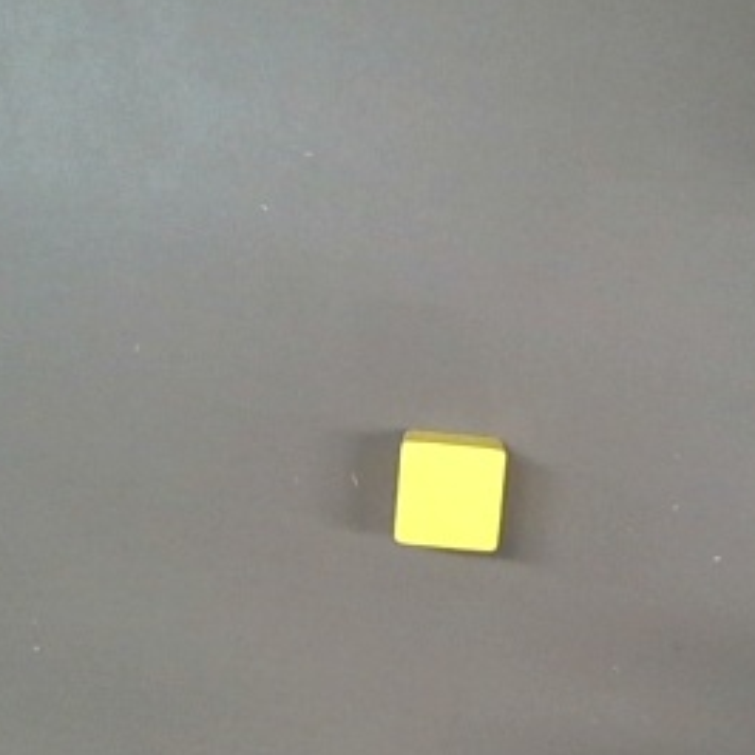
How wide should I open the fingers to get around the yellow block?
roughly 49 millimetres
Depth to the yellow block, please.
roughly 516 millimetres
